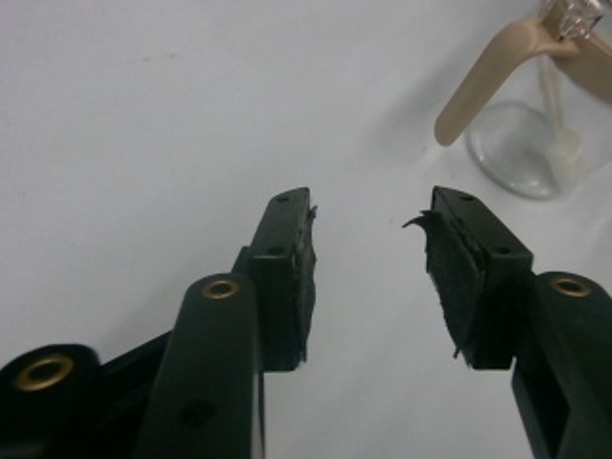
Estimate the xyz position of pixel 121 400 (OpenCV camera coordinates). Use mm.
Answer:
(-27, 26, 64)

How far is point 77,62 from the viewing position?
240mm

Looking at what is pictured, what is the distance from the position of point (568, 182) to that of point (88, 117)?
275 mm

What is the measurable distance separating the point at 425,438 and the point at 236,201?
5.53 inches

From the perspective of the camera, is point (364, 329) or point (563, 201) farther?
point (563, 201)

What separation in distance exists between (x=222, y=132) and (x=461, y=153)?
143 millimetres

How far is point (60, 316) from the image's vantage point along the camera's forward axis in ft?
0.582

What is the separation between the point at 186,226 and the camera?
0.204 m

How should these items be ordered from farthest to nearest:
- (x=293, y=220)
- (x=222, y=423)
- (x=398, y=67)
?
(x=398, y=67) > (x=293, y=220) > (x=222, y=423)

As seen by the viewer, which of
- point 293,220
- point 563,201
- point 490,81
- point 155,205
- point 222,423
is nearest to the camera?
point 222,423

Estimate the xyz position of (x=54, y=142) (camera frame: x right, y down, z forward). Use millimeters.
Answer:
(-123, -43, 214)

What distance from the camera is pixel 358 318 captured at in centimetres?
19.4

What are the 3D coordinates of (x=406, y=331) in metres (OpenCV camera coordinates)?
(0.048, 0.049, 0.194)

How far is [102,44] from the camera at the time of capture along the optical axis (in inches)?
9.77

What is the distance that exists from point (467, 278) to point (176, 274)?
0.143 metres

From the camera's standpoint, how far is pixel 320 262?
0.204 meters

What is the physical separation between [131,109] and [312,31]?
0.429 feet

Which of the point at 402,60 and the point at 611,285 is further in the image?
the point at 402,60

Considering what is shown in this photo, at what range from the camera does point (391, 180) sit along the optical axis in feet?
0.765

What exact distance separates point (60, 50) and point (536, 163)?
0.924 feet

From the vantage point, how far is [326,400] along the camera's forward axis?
0.175m

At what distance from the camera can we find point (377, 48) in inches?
11.15
